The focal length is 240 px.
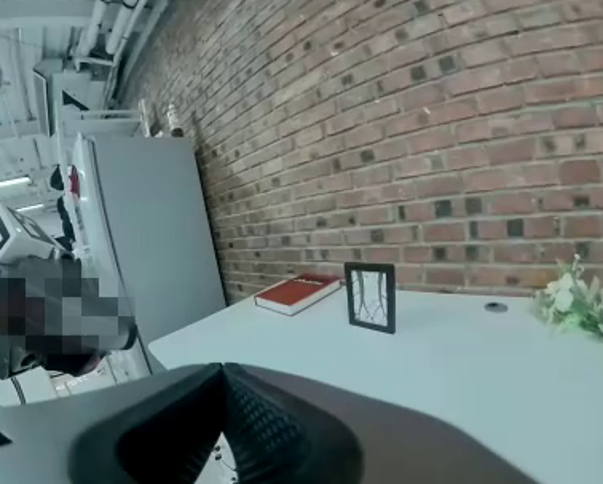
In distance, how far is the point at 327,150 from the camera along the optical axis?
0.79 metres

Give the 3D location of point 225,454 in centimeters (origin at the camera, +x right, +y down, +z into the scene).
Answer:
(-16.9, 59.3, 51.9)

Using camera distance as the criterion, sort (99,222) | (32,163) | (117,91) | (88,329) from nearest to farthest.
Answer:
(88,329) → (99,222) → (117,91) → (32,163)

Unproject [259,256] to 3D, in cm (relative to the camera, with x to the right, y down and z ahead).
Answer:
(-18.9, 6.5, 109.4)

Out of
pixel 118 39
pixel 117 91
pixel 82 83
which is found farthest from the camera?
pixel 117 91

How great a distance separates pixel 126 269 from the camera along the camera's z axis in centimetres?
81.0

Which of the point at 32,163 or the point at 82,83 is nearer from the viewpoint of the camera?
the point at 82,83

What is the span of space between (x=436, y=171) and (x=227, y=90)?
906 millimetres

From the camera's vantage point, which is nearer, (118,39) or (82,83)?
(118,39)

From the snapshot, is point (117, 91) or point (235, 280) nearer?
point (235, 280)

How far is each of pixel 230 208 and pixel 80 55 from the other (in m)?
1.81

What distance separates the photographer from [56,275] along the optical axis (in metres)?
0.15

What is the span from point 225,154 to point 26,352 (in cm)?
110.1

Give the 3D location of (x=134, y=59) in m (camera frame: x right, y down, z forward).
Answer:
(-1.291, -1.598, 1.444)

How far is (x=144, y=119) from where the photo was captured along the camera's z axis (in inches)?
54.07

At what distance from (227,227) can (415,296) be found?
34.86 inches

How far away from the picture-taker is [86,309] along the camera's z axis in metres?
0.14

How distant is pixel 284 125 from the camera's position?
85.7cm

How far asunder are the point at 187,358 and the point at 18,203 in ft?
15.83

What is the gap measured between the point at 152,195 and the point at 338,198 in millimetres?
780

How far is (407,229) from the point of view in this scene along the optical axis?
0.71 metres

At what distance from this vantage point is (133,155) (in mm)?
847

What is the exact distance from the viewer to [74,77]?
1226 mm
